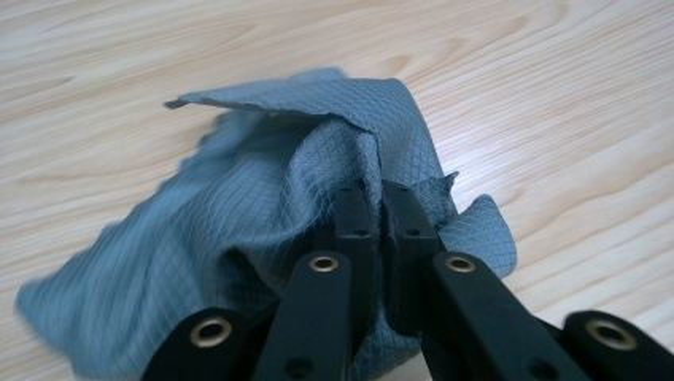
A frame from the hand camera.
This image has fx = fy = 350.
* **lens-to-spot at (30, 38) distance:** 7.6 in.
* **the spot at (620, 218) camera distance:** 5.6 in.
* **the spot at (342, 75) z-depth:** 7.1 in.
* **camera depth of the spot at (40, 335):** 3.9 in.
* **true distance the spot at (197, 78) to the spot at (620, 218):** 8.1 in.
* **estimated 3D distance, the spot at (30, 38) to the spot at (40, 335):** 7.1 in.
* **estimated depth of the spot at (197, 78):** 7.0 in.
* **the spot at (531, 202) camera range:** 5.7 in.
